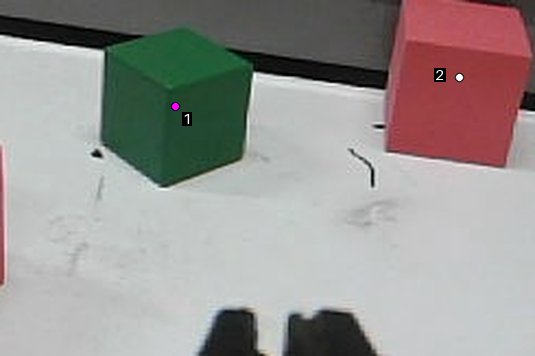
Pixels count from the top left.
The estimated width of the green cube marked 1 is 2.5 inches.
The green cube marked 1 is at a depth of 17.5 inches.
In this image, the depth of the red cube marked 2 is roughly 19.4 inches.
